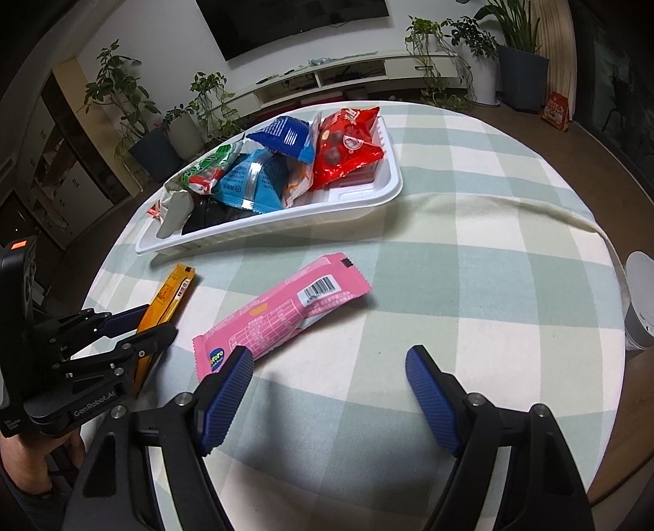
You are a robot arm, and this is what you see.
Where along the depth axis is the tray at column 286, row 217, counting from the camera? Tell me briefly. Depth: 16.8 centimetres.
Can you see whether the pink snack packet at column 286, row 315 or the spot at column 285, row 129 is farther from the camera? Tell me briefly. The spot at column 285, row 129 lies farther out.
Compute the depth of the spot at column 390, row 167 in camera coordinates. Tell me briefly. Around 17.1 centimetres.
